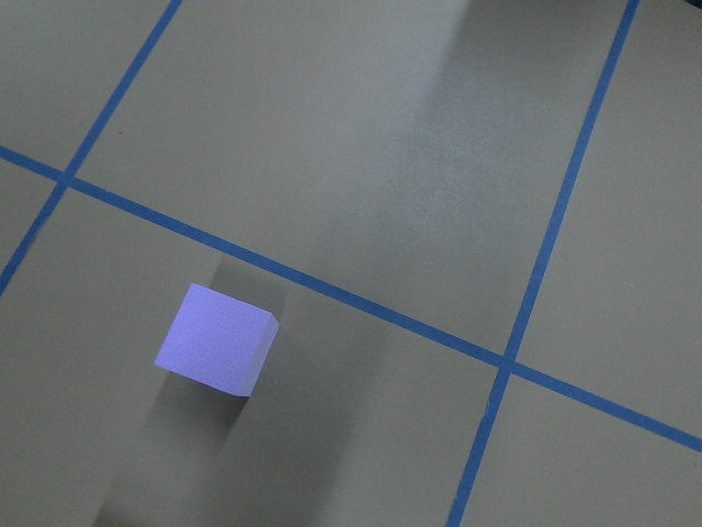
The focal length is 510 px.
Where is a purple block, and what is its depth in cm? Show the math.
Location: (217, 340)
Edge pixels: (202, 382), (234, 299)
Size in the image = √((234 − 202)² + (382 − 299)²) = 89 px
True size ≈ 5.9 cm
Depth = focal length × true size ÷ size in the image = 510 × 5.9 ÷ 89 = 33.8 cm
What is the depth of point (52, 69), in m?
0.458
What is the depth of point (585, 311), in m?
0.422
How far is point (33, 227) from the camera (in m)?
0.422
